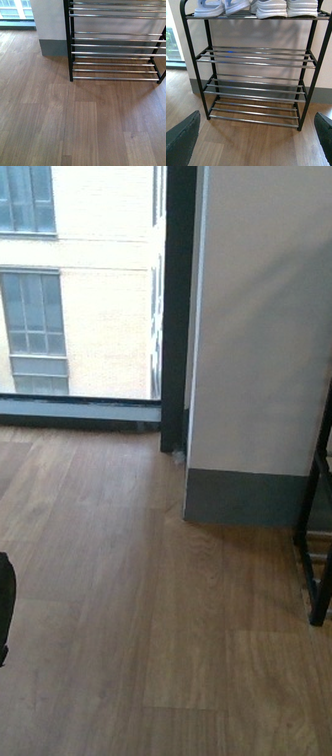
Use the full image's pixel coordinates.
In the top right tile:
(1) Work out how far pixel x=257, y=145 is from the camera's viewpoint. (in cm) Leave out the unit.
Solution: 66.8
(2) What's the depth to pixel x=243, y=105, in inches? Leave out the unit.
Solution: 34.6
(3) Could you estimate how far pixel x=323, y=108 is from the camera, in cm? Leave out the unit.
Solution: 88.6
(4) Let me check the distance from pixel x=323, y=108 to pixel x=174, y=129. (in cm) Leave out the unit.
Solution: 97.5
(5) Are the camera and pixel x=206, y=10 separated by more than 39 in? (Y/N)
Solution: N
